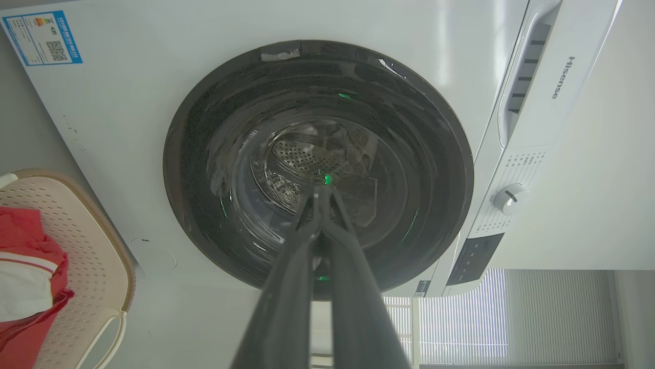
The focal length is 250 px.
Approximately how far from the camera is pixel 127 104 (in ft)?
1.279

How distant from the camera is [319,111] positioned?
368 mm

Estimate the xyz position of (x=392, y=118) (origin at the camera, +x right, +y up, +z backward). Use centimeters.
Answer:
(9.4, 8.3, -35.5)

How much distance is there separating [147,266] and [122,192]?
0.806 feet

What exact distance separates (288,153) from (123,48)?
0.944ft

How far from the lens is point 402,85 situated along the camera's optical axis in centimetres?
32.1

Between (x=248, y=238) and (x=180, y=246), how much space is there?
19.7 centimetres

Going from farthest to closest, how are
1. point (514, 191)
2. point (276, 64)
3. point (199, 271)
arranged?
point (199, 271) > point (514, 191) > point (276, 64)

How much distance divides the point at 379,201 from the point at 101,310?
0.542m

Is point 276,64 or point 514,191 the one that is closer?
point 276,64

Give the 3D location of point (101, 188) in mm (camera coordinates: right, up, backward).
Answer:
(-461, -24, -497)

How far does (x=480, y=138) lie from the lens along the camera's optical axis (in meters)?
0.382

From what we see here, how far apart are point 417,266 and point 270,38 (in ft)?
1.488

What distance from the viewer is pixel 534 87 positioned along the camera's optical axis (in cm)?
34.4

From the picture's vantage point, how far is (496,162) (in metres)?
0.408

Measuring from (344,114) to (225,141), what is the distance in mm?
187

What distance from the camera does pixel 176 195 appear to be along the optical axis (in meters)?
0.428

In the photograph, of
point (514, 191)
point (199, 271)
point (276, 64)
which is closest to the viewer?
point (276, 64)

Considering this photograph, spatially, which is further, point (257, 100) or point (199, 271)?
point (199, 271)

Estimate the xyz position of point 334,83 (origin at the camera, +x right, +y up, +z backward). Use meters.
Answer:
(0.010, 0.122, -0.328)

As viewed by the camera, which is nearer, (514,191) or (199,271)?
(514,191)

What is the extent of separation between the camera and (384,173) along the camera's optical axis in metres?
0.448

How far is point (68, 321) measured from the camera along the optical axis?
1.320ft
